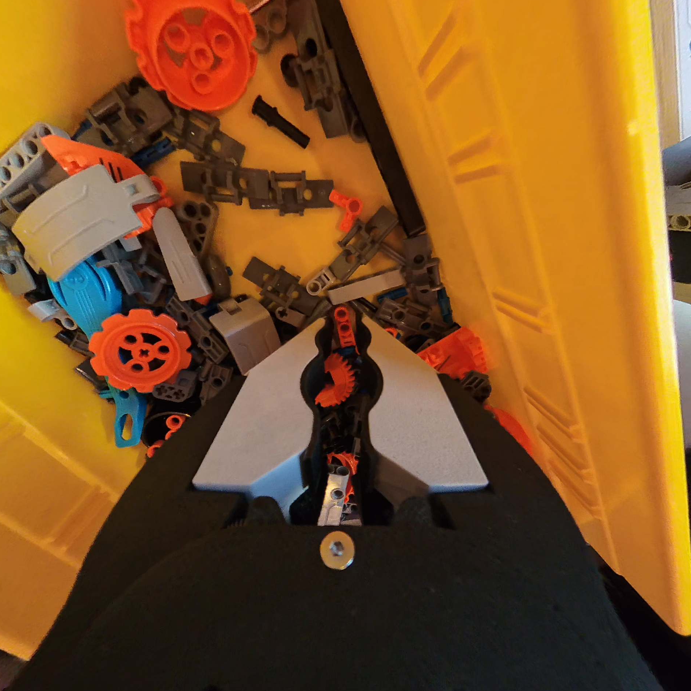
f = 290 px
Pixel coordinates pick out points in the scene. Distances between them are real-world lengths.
[INFO] d(the point at x=684, y=192, the point at x=224, y=3): 7.5 in
[INFO] more distant: the point at x=224, y=3 or the point at x=215, y=320: The point at x=215, y=320
[INFO] the point at x=548, y=501 distance from viewpoint: 2.4 in
[INFO] viewer distance to the point at x=441, y=503: 2.4 in
